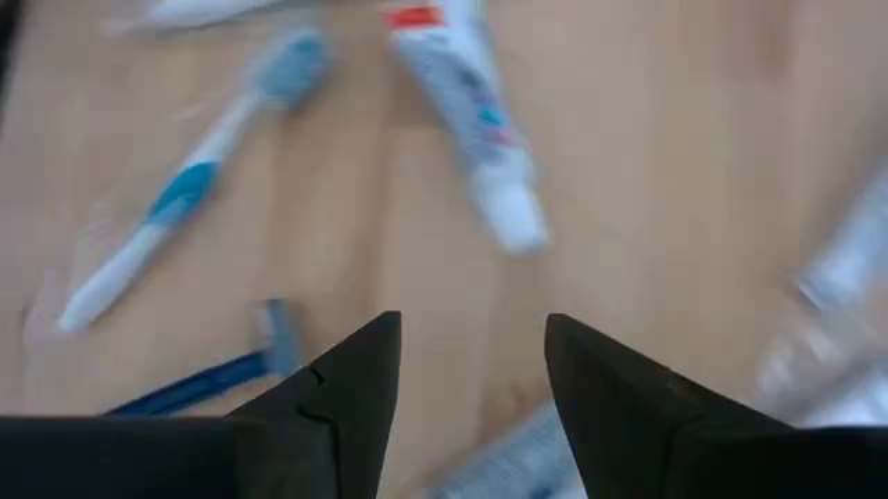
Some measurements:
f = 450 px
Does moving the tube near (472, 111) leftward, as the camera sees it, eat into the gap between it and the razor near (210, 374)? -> yes
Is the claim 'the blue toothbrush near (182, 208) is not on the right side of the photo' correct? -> yes
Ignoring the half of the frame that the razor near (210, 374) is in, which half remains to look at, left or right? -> right
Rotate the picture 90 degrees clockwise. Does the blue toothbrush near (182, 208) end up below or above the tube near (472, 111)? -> above
